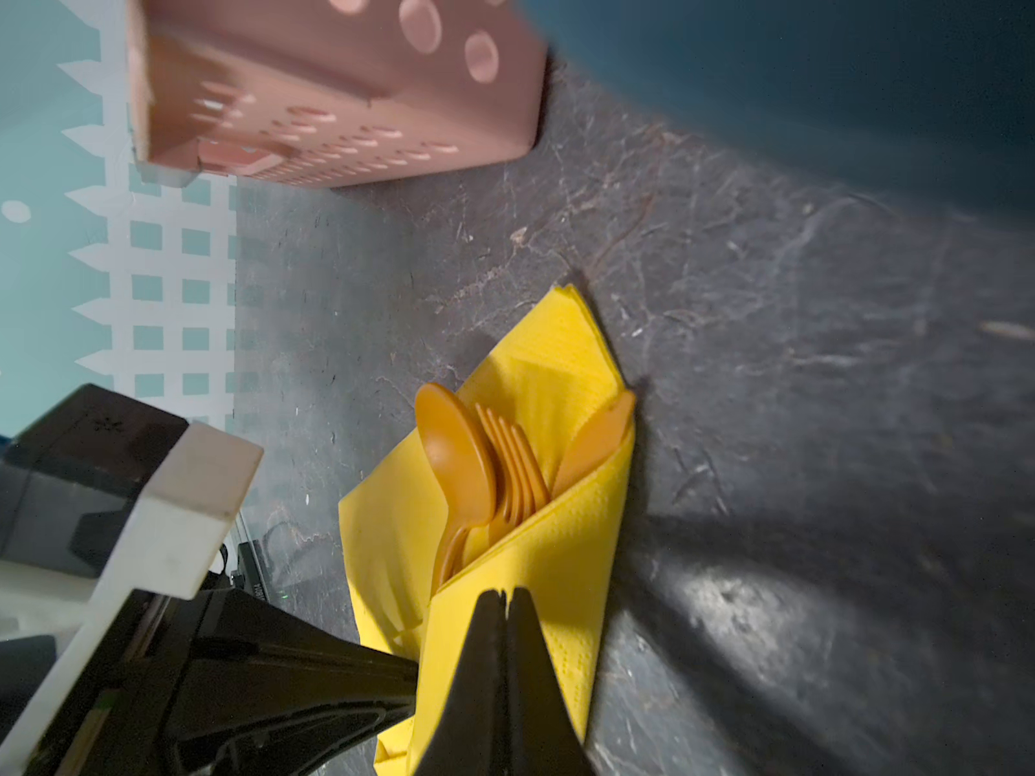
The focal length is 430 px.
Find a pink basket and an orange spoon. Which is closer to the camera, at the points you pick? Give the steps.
Pink basket: pixel (299, 92), depth ≈ 8.0 cm
Orange spoon: pixel (455, 443), depth ≈ 12.5 cm
Depths: 8.0 < 12.5
Answer: pink basket
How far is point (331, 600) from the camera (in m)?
0.263
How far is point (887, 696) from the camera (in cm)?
6.4
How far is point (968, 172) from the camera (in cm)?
5.6
